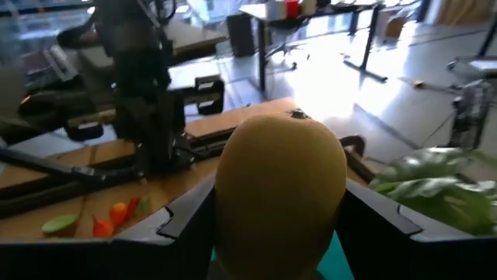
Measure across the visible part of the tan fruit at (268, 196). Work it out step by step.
Real size ≈ 4.3 cm
Edge pixels: (216, 196), (342, 196)
Size in pixels = 342 - 216 = 126 px
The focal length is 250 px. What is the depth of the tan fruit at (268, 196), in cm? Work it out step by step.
Depth = focal length × real size / size in pixels = 250 × 4.3 / 126 = 8.5 cm
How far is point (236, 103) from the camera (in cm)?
253.3
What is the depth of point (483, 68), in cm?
259.7
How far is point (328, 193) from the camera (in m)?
0.08
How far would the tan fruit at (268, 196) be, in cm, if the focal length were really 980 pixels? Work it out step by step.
Depth = focal length × real size / size in pixels = 980 × 4.3 / 126 = 33.4 cm
